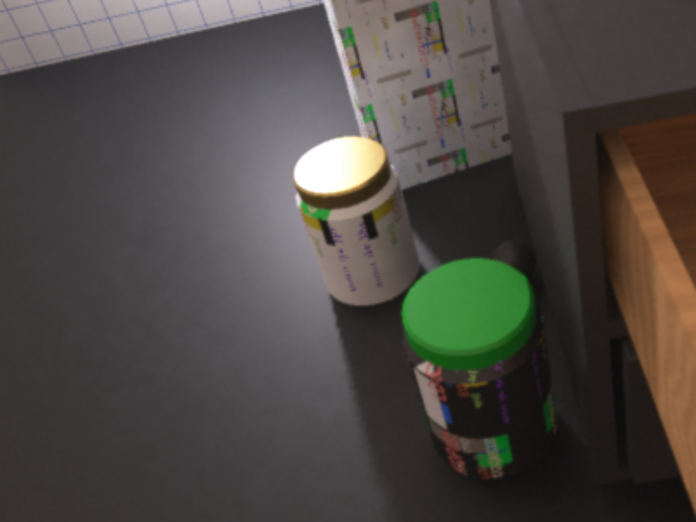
(1) How far are the ball at (x=516, y=257) and the jar at (x=481, y=366) from each other? Measure in millimetres. Roughly is fine.
Solution: 168 millimetres
(2) How far are the spot at (x=479, y=108) and the spot at (x=618, y=302) from each other? Measure in millimetres. Roughly is fine.
Solution: 320 millimetres
(3) How far are the spot at (x=535, y=274) and the spot at (x=505, y=359) from each other? Measure in millimetres. Roughly is fine.
Solution: 182 millimetres
(4) How far are the spot at (x=250, y=73) and the spot at (x=254, y=460) from each other? Measure in millimetres. Roughly is fine.
Solution: 523 millimetres
(5) Looking at this photo, is the ball at (x=516, y=257) farther from the camera than the jar at (x=481, y=366)?
Solution: yes
(6) Looking at this photo, what's the depth of the spot at (x=656, y=479)? Measure in millimetres. Roughly is fine.
Solution: 421 millimetres
